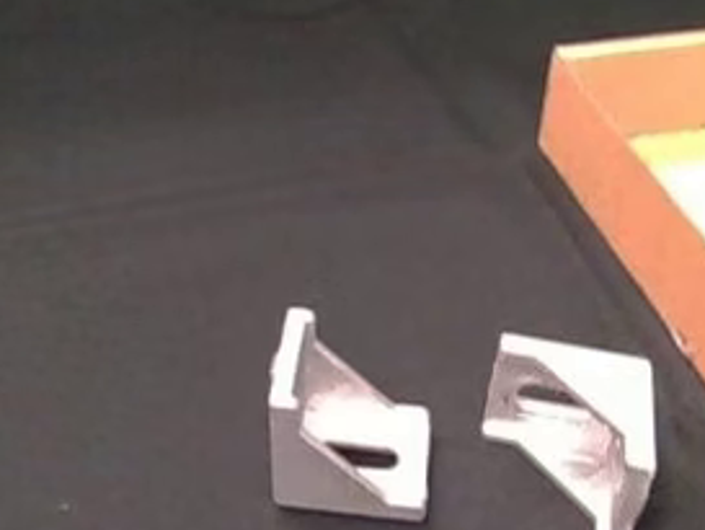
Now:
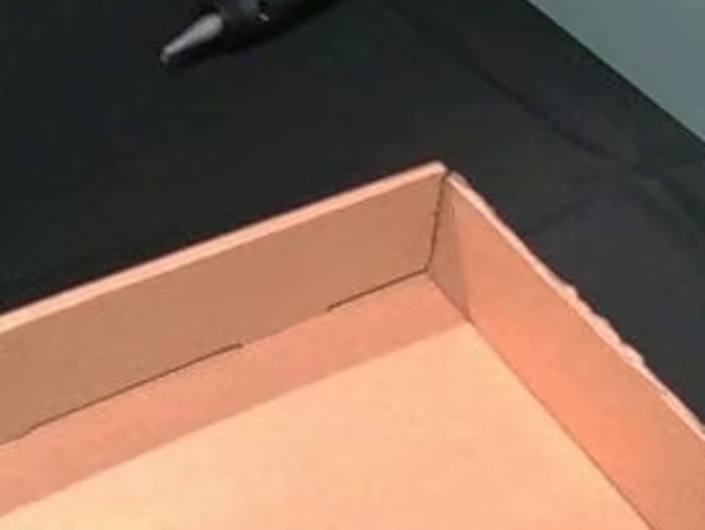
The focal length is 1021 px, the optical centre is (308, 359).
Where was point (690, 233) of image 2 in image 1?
out of view
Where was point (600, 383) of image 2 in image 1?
out of view
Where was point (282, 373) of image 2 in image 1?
out of view
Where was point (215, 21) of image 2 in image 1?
out of view
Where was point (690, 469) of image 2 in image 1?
out of view
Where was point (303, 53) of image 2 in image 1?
out of view
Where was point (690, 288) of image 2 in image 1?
out of view
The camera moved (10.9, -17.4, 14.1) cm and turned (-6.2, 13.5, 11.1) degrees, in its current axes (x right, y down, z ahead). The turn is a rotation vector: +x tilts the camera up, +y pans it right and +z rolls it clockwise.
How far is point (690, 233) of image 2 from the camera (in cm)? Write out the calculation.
Match in image 1: out of view, so can't triangulate
Estimated depth ≈ 33.5 cm
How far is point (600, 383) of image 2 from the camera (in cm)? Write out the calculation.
Match in image 1: out of view, so can't triangulate
Estimated depth ≈ 26.4 cm
